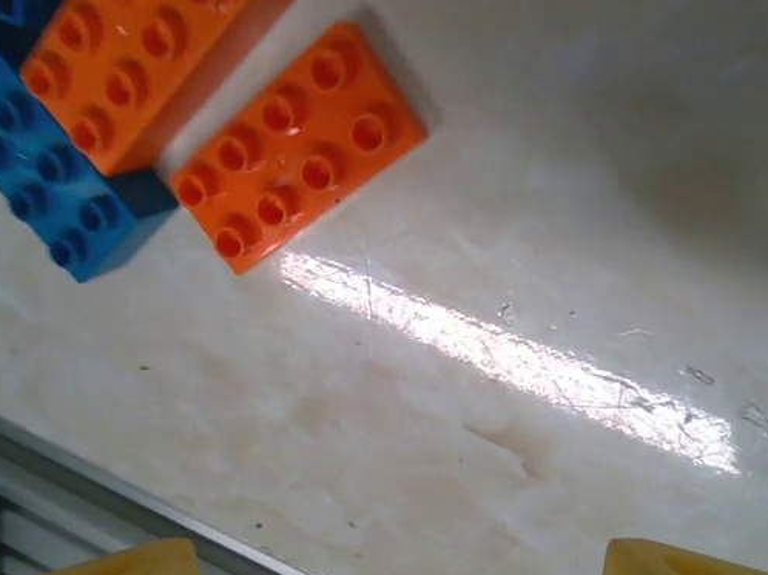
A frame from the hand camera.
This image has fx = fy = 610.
With respect to the orange brick near (332,121), is the orange lego near (144,39) on the right or the left as seen in the photo? Answer: left
width of the orange brick near (332,121) more than 0.6 inches? True or false? Answer: true
